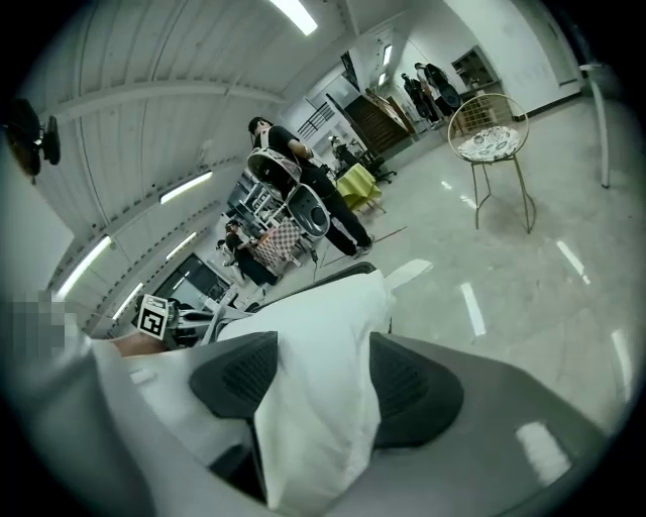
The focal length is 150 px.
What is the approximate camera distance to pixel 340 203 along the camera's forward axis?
52.35 inches

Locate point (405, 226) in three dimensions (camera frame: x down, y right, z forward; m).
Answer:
(-0.332, 0.840, 1.413)

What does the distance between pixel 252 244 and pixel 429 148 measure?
4073 mm

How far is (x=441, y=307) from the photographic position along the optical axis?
2.274 ft

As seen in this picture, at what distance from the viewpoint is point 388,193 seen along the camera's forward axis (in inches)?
90.28

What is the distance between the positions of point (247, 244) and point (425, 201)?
9.481ft

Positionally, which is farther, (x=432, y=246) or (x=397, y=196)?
(x=397, y=196)

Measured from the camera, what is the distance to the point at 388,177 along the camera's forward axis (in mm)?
2793

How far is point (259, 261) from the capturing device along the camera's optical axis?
2.995m

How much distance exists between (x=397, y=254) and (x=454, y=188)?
100.0 centimetres

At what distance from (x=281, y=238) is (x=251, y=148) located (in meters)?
3.139

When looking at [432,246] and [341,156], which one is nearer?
[432,246]

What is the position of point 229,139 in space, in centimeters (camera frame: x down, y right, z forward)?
(-256.6, -198.1, 246.8)

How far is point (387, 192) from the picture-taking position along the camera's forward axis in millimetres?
2327

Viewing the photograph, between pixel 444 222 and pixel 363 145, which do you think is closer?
pixel 444 222

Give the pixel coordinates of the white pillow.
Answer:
(313,332)

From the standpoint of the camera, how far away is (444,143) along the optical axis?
6.745 feet

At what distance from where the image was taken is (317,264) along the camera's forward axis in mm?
2288
